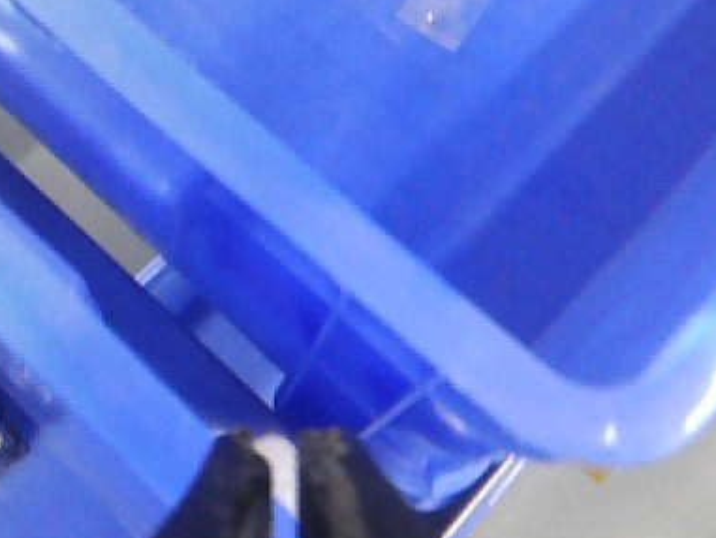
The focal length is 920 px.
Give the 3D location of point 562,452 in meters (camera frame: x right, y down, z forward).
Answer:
(0.039, 0.035, 0.181)

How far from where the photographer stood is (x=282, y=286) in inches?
9.09

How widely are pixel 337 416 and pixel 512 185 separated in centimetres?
15.6

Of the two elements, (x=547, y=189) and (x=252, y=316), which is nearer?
(x=252, y=316)

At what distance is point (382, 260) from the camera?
0.19 m

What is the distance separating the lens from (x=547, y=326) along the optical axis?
0.38 metres

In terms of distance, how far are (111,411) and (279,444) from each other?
15.4cm

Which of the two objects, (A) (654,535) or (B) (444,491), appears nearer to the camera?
(B) (444,491)

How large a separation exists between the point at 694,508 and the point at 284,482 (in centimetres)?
110.2

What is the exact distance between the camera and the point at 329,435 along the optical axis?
4.37 inches

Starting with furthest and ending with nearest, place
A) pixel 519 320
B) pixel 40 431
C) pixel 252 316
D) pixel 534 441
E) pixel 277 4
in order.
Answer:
pixel 277 4 > pixel 519 320 > pixel 40 431 > pixel 252 316 > pixel 534 441

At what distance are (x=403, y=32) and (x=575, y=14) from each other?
8.2 centimetres

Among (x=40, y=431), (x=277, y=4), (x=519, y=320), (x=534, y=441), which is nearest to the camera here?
(x=534, y=441)

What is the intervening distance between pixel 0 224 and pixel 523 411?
10.7 cm

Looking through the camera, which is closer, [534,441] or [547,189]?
[534,441]

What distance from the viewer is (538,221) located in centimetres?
39.5

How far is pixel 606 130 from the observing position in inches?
16.40

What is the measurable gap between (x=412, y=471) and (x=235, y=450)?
0.641 feet

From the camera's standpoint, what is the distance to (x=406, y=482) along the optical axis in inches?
12.04

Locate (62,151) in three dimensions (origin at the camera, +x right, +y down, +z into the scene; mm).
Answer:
(-74, -29, 227)

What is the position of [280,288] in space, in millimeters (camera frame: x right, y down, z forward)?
(-20, 5, 234)

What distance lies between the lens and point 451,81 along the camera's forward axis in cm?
41.3

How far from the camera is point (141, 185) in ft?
0.68
